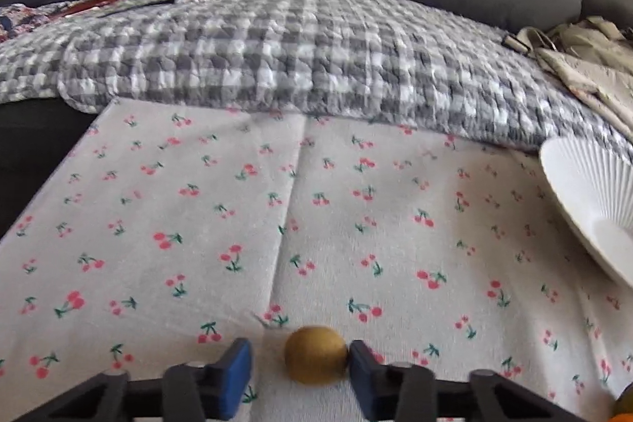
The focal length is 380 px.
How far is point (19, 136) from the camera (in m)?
0.336
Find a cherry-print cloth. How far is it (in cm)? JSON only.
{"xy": [255, 233], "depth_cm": 21.9}
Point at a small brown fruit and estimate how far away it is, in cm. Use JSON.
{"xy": [315, 362], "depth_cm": 15.1}
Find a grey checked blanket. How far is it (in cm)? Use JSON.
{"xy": [305, 51], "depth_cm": 30.3}
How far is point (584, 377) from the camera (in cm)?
16.2
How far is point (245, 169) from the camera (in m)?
0.260
